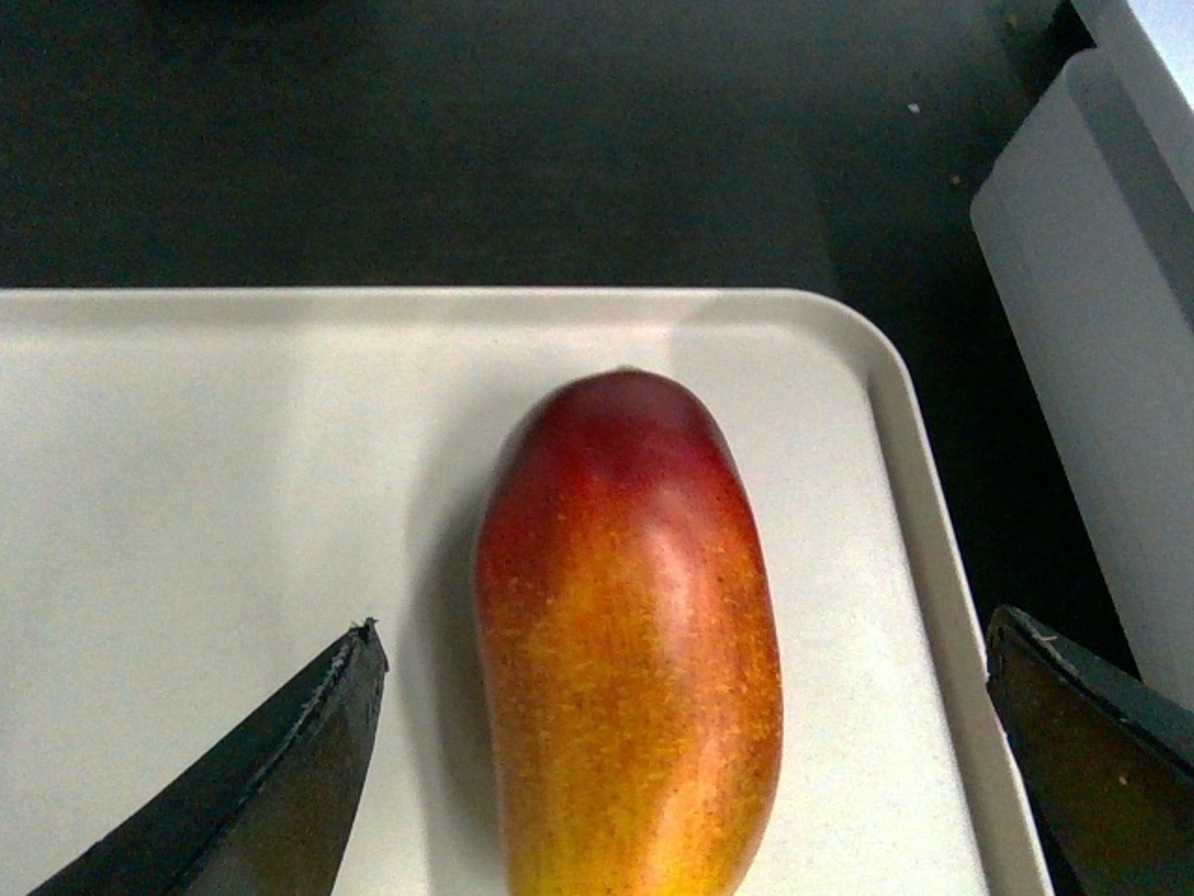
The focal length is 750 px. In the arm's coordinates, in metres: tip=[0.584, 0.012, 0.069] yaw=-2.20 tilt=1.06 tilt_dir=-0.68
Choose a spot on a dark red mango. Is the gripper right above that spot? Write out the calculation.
Dark red mango: at (629, 637)
Spot straight below the gripper: (657, 688)
Offset right in the picture ~ -0.004 m
Offset up in the picture ~ 0.008 m
Picture right, in the arm's axes = (cos(yaw), sin(yaw)) = (cos(-2.20), sin(-2.20)) = (-0.589, -0.808)
Picture up, in the arm's axes = (-sin(yaw), cos(yaw)) = (0.808, -0.589)
Move = offset right * picture right + offset up * picture up = -0.004 * (-0.589, -0.808) + 0.008 * (0.808, -0.589) = (0.009, -0.001) m
Goal = tip + move = (0.584, 0.012) + (0.009, -0.001) = (0.593, 0.011) m
Distance to move = sqrt(0.009**2 + (-0.001)**2) = 0.009 m
Lined up (within 0.02 m)? 0.009 < 0.02, so yes
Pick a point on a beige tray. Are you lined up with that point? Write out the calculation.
Beige tray: at (189, 484)
Spot straight below the gripper: (657, 688)
Offset right in the picture ~ -0.115 m
Offset up in the picture ~ 0.066 m
Picture right, in the arm's axes = (cos(yaw), sin(yaw)) = (cos(-2.20), sin(-2.20)) = (-0.589, -0.808)
Picture up, in the arm's axes = (-sin(yaw), cos(yaw)) = (0.808, -0.589)
Move = offset right * picture right + offset up * picture up = -0.115 * (-0.589, -0.808) + 0.066 * (0.808, -0.589) = (0.121, 0.054) m
Goal = tip + move = (0.584, 0.012) + (0.121, 0.054) = (0.705, 0.066) m
Distance to move = sqrt(0.121**2 + 0.054**2) = 0.133 m
Lined up (within 0.02 m)? 0.133 >= 0.02, so no
